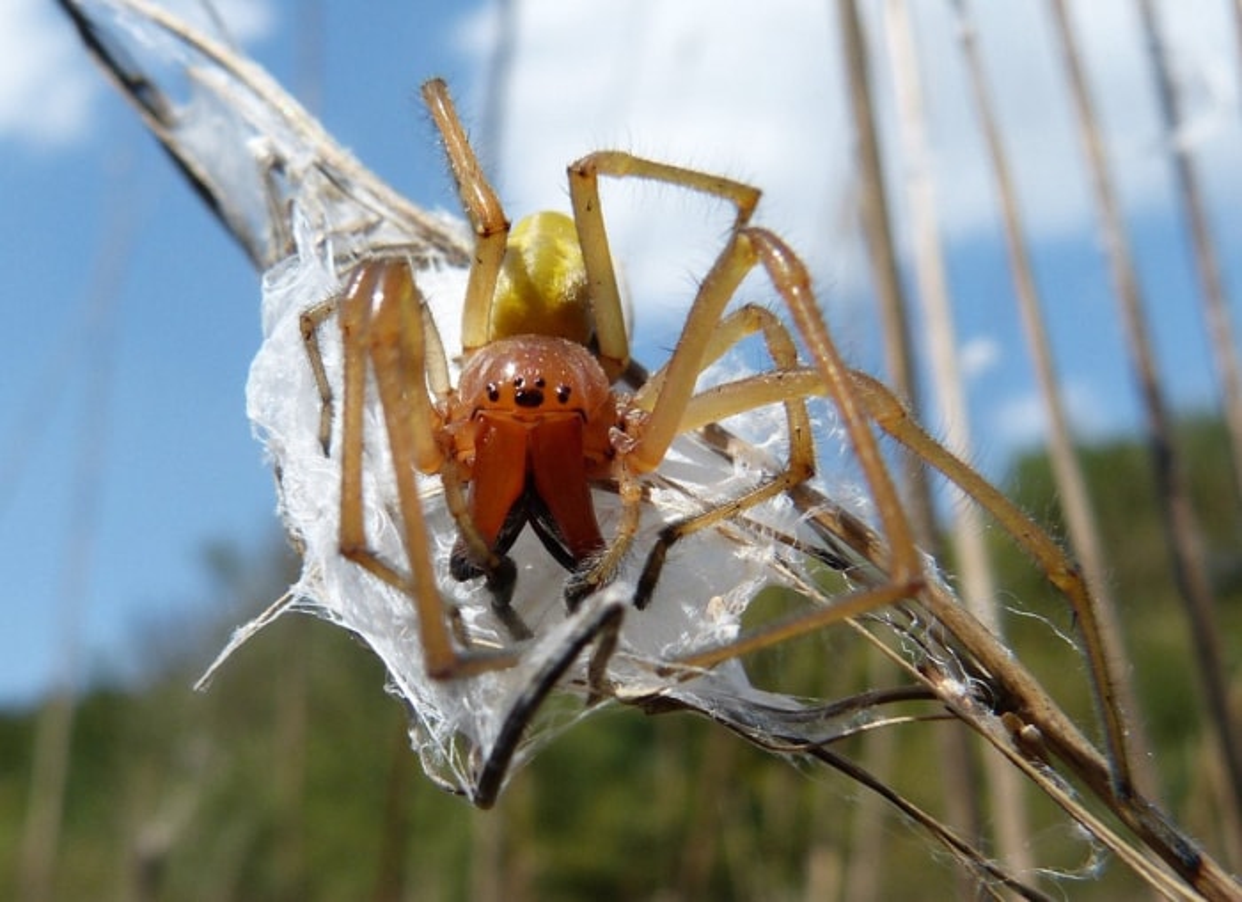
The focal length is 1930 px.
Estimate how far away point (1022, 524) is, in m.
0.061
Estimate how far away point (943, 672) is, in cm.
5.9
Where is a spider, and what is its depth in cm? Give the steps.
Pixel: (607, 435)
Opposite edges: (302, 322), (1090, 599)
Size in pixels = √((1090 - 302)² + (599 - 322)²) = 835 px
Actual size ≈ 3.0 cm
Distance from the camera = focal length · actual size / size in pixels = 1930 · 3.0 / 835 = 6.9 cm
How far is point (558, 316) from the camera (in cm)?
7.8
